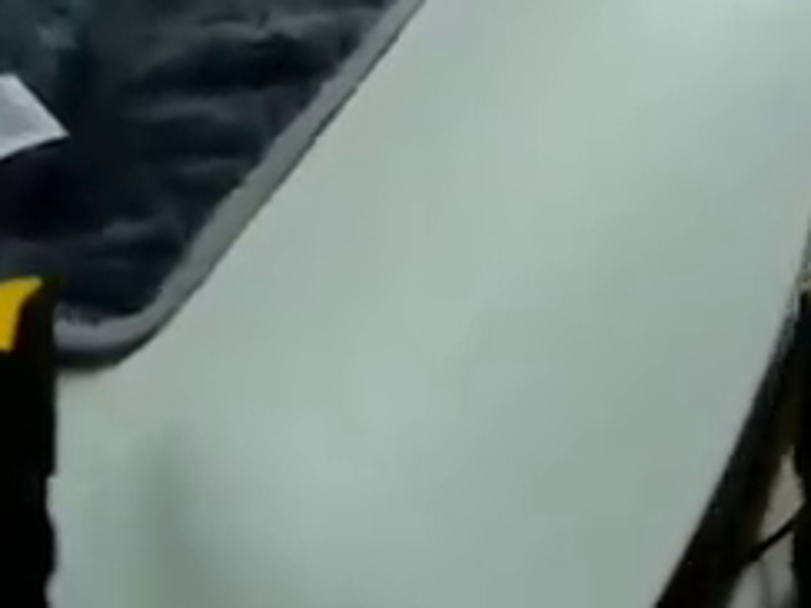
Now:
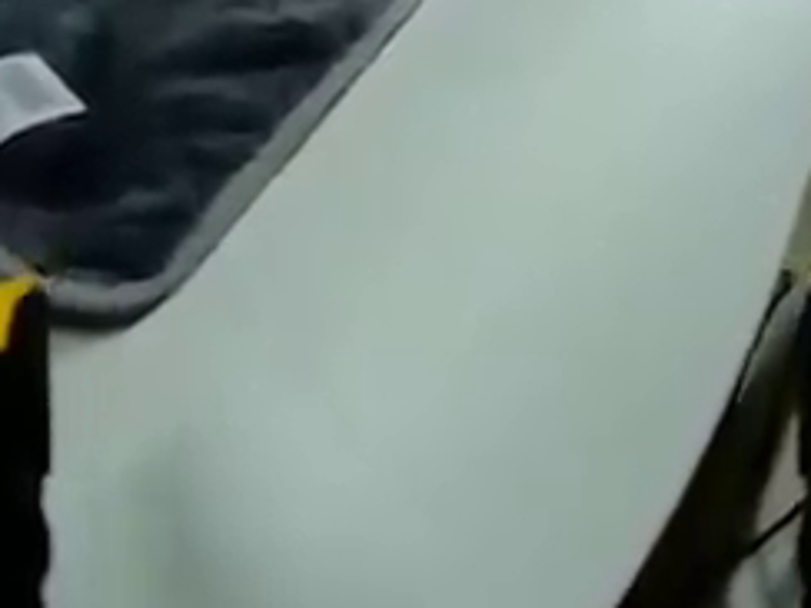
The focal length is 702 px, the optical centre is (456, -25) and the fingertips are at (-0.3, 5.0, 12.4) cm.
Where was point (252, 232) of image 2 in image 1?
[243, 257]
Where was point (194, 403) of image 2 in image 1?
[192, 420]
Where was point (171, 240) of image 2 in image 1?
[158, 273]
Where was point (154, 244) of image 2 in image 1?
[141, 277]
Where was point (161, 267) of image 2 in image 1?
[148, 301]
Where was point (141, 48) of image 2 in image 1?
[124, 66]
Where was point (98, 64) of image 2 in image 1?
[79, 84]
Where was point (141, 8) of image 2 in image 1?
[124, 23]
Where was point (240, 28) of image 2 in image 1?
[227, 44]
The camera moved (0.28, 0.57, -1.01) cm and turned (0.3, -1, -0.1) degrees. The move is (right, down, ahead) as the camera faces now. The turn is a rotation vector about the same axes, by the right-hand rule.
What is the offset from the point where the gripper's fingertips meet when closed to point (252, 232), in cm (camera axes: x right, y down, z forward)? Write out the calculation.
Match in image 1: (243, 257)
Lens distortion: too large to triangulate
Depth ≈ 18.6 cm
Right of the camera ≈ -5.9 cm
Down from the camera ≈ 7.4 cm
Offset = (right, down, depth) - fingertips = (-5.9, 7.4, 18.6) - (-0.3, 5.0, 12.4) = (-5.6, 2.4, 6.2) cm
Between the fingers? no
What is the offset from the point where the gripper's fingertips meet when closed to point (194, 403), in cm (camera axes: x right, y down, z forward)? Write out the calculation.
Match in image 1: (192, 420)
Lens distortion: too large to triangulate
Depth ≈ 13.6 cm
Right of the camera ≈ -6.2 cm
Down from the camera ≈ 10.2 cm
Offset = (right, down, depth) - fingertips = (-6.2, 10.2, 13.6) - (-0.3, 5.0, 12.4) = (-5.9, 5.2, 1.2) cm
Between the fingers? no
